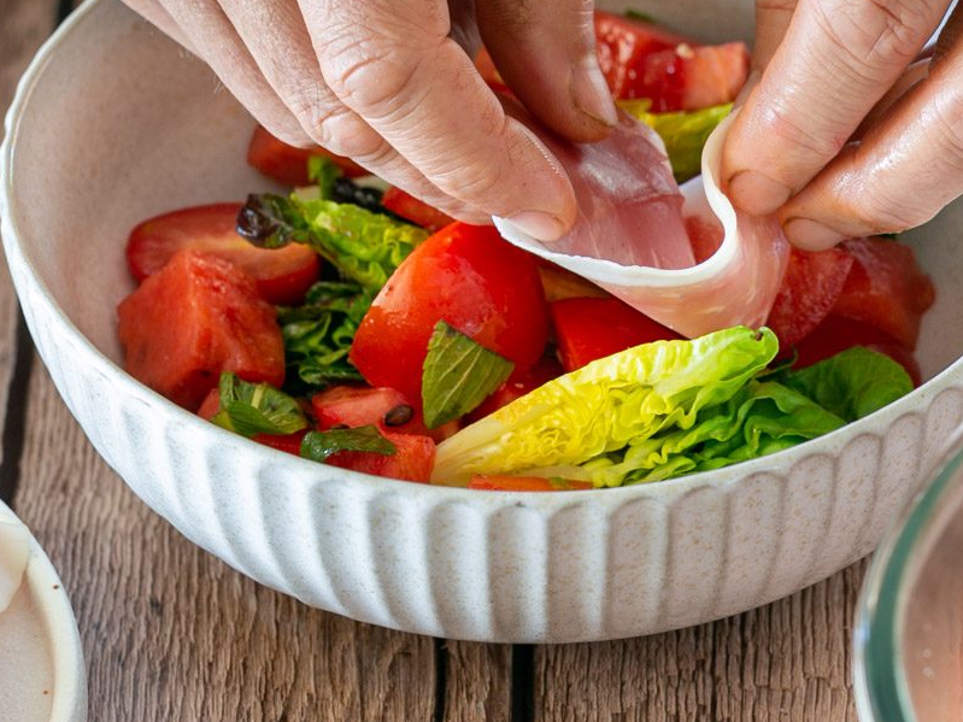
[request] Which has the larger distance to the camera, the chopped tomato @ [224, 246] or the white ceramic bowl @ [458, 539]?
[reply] the chopped tomato
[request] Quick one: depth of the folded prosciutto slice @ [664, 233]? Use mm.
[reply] 662 mm
